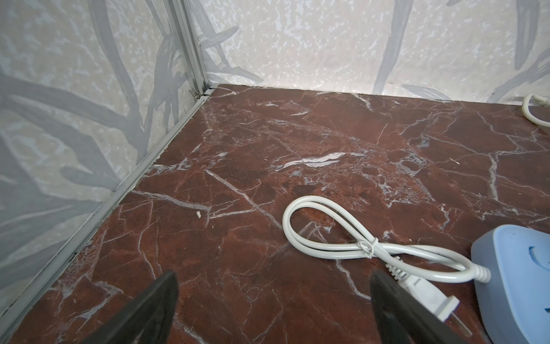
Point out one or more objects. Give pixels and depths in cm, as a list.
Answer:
- white two-pin plug (428, 300): 14.1 cm

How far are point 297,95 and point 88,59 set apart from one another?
0.313 metres

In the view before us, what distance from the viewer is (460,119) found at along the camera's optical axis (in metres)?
0.309

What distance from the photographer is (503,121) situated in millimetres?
301

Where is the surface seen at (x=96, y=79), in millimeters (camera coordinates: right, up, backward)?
(-241, 116, -260)

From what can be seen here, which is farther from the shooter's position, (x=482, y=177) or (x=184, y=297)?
(x=482, y=177)

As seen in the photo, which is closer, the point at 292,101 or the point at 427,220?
the point at 427,220

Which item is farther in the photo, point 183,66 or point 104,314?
point 183,66

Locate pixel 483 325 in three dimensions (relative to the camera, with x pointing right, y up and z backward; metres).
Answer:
(0.154, -0.106, -0.142)

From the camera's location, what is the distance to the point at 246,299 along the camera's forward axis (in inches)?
6.25

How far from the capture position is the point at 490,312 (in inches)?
5.39

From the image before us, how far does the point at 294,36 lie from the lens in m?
0.369

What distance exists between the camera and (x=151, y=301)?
0.076 meters

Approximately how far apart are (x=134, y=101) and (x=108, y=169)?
0.111 meters

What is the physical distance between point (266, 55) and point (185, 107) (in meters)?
0.209

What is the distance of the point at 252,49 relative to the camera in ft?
1.306

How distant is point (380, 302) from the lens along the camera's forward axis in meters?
0.085

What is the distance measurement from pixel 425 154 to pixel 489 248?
13.5cm
